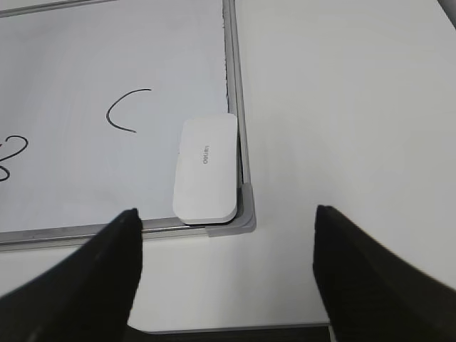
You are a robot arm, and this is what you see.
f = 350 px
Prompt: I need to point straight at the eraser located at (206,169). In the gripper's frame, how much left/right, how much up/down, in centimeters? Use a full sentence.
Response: The in-plane displacement from the gripper axis to the eraser located at (206,169) amounts to 1.5 centimeters left and 7.4 centimeters down.

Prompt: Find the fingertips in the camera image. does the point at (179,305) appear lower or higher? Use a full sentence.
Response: The point at (179,305) is lower in the camera image.

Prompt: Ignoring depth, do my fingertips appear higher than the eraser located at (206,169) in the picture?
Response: No.

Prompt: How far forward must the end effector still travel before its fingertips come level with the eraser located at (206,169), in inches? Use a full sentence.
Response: The approach-axis offset between the TCP and the eraser located at (206,169) is 7.8 inches.

